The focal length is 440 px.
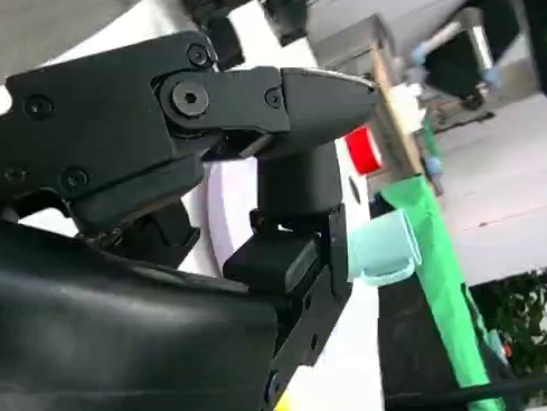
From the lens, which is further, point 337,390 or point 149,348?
point 337,390

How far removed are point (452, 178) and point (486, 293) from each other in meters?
1.674

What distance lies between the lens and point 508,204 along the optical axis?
2.584 m

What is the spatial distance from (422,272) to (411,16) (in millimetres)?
2369

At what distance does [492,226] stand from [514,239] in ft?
0.537

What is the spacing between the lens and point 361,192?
2.843 feet

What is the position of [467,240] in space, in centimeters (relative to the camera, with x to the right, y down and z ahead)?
(116.9, 21.0, 261.7)

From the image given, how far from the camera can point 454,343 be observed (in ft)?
2.808

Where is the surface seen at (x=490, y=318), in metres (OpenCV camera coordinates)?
(2.008, 1.048, 3.976)

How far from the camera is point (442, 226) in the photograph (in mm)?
1215

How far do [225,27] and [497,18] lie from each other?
3.100 metres

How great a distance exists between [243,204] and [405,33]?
292.5 cm

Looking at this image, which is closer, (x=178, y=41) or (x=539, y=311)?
(x=178, y=41)

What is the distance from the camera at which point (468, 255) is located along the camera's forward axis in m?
2.672

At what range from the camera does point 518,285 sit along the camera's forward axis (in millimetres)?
3985

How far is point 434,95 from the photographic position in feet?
9.239

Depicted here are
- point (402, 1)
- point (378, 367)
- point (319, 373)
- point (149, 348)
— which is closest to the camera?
point (149, 348)

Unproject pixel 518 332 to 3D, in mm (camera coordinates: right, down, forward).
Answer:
(2229, 1153, 3895)

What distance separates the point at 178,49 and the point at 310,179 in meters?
0.046

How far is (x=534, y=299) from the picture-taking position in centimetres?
390.4

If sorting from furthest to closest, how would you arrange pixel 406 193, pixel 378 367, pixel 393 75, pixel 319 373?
pixel 393 75 → pixel 406 193 → pixel 378 367 → pixel 319 373

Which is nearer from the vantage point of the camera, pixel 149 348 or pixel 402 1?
pixel 149 348

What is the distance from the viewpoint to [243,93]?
0.080 meters
